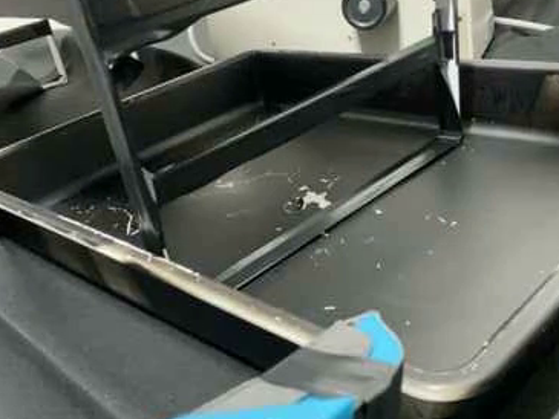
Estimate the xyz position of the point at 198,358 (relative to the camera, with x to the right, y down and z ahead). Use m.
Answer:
(-0.035, 0.065, 0.292)

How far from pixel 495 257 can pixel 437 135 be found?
15.3 cm

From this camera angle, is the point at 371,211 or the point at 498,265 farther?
the point at 371,211

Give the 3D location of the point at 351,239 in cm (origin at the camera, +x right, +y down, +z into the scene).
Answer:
(3.9, 1.6, 36.5)

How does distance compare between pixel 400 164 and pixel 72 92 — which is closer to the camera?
pixel 400 164

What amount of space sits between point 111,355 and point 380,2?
1.249ft

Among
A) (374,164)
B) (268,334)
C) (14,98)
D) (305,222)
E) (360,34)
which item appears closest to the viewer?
(268,334)

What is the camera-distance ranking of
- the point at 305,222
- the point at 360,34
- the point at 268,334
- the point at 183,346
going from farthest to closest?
1. the point at 360,34
2. the point at 305,222
3. the point at 183,346
4. the point at 268,334

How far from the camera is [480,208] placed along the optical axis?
0.37 m

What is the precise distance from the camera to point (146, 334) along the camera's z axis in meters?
0.32

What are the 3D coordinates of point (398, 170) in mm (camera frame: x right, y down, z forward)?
(74, -24, 424)

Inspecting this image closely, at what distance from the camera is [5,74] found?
0.86 meters

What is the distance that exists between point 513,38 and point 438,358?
1.480ft

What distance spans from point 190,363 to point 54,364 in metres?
0.06

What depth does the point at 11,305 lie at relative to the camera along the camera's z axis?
1.025 feet

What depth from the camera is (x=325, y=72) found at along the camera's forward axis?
54.4cm

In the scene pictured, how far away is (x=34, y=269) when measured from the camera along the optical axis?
15.31 inches

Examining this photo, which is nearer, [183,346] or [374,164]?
[183,346]

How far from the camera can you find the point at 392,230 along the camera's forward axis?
36.5 cm

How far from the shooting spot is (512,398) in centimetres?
24.0

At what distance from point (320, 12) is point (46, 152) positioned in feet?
0.90

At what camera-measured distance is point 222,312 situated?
25.6cm

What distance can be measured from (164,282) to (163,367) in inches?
1.54
